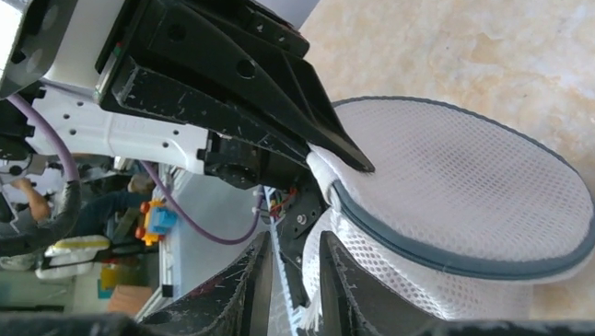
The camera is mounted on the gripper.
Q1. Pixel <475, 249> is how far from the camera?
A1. 165 millimetres

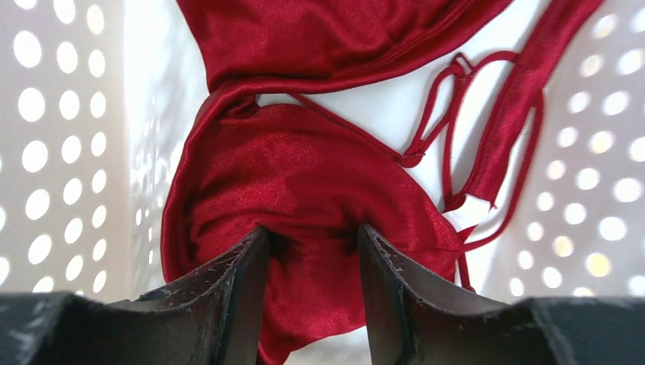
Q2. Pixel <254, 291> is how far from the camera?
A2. 108 millimetres

